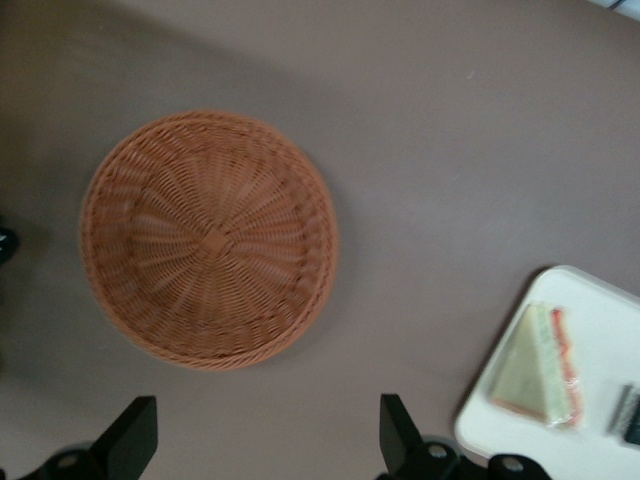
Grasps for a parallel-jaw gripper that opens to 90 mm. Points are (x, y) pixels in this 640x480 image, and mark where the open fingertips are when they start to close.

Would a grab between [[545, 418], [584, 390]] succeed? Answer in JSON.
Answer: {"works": false, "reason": "finger_hits_object"}

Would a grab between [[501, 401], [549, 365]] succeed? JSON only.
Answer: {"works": false, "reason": "misses"}

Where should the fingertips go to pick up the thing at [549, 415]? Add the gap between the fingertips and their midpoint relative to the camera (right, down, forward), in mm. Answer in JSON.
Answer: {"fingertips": [[523, 419], [562, 390]], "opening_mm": 60, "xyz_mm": [279, 203, 488]}

